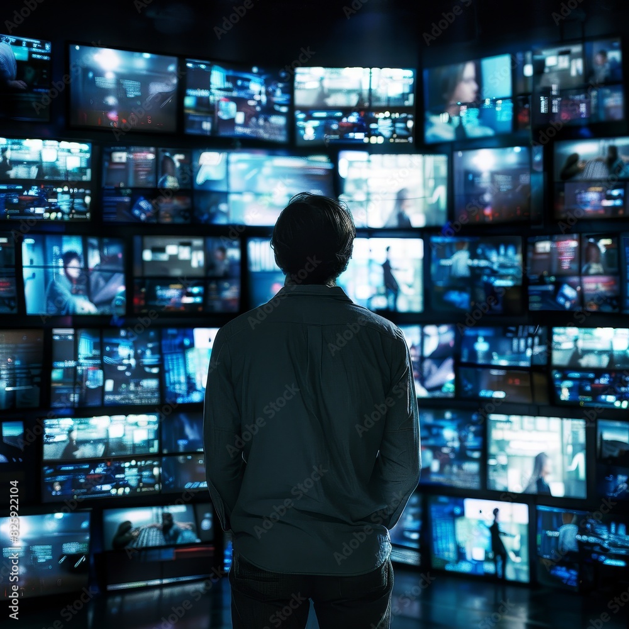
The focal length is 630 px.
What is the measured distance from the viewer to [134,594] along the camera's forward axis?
3049 mm

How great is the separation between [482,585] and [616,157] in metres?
2.18

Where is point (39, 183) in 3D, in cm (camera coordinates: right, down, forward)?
(-128, -61, 294)

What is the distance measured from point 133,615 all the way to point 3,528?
719 millimetres

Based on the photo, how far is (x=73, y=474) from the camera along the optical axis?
300 centimetres

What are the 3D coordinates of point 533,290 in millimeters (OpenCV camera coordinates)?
(1086, -117, 3117)

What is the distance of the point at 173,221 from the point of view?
124 inches

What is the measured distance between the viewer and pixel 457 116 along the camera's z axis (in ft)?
10.6

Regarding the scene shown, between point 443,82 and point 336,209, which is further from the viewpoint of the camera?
point 443,82

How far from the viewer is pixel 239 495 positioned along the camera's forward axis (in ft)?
4.43

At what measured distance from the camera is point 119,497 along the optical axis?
3.08m

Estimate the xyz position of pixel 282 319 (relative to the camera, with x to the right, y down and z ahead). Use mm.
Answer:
(-68, 11, 1313)

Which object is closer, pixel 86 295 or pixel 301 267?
pixel 301 267

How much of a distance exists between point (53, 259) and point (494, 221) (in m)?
2.16

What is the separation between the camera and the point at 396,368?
1355 millimetres

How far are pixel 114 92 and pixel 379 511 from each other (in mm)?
2456

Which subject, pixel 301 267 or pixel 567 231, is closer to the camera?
pixel 301 267

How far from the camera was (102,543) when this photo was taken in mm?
3090

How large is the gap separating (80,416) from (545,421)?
2.26m

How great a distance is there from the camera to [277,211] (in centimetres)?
324

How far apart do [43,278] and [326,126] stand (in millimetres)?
1595
